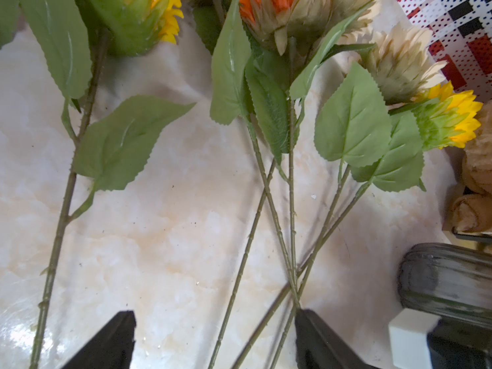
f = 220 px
Looking down the gripper's axis, the fingertips are behind the yellow sunflower at pixel column 445, row 112 by 198 millimeters.
In its own frame, the gripper should go toward the yellow sunflower at pixel column 445, row 112 by 257 millimeters right and 54 millimeters up.
